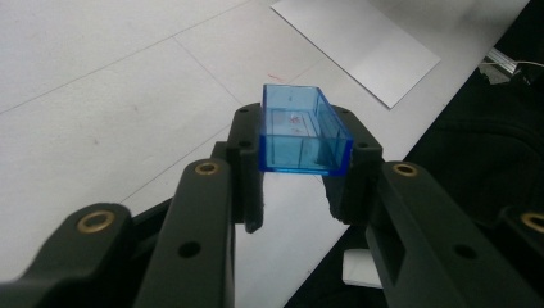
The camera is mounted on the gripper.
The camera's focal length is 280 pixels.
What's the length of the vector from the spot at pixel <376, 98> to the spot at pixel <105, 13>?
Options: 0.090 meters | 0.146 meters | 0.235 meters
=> 0.235 meters
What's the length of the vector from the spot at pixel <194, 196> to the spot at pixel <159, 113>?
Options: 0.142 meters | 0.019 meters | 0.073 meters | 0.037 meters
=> 0.142 meters
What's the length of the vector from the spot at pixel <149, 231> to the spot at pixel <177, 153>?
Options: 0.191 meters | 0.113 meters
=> 0.113 meters
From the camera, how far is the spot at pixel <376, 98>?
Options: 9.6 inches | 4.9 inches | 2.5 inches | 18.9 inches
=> 9.6 inches
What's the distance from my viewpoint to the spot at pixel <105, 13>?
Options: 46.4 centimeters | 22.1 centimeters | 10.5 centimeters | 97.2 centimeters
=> 22.1 centimeters
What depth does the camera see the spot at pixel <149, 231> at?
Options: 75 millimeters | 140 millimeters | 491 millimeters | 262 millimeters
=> 75 millimeters
